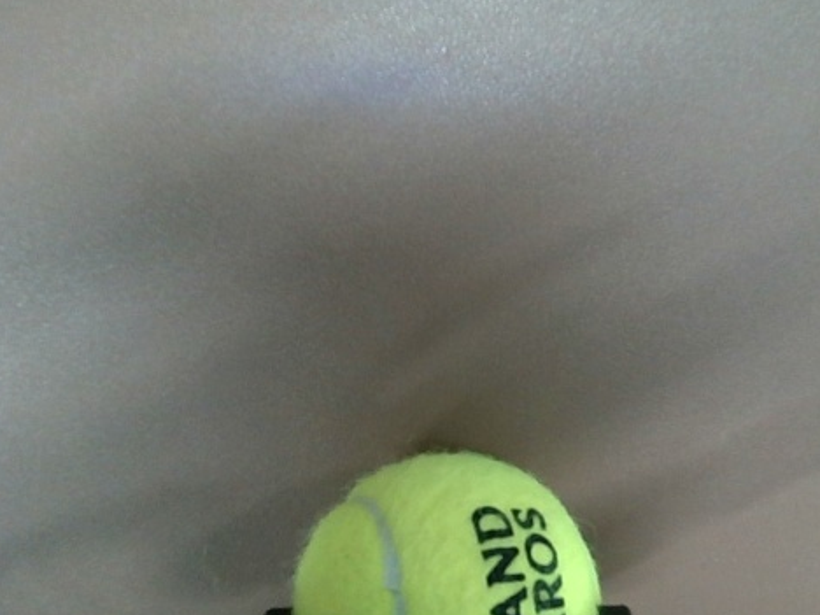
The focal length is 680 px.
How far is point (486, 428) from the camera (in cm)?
17.7
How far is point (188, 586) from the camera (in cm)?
18.6
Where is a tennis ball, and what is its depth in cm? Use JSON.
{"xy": [447, 596], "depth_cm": 12.0}
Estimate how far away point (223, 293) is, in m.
0.158
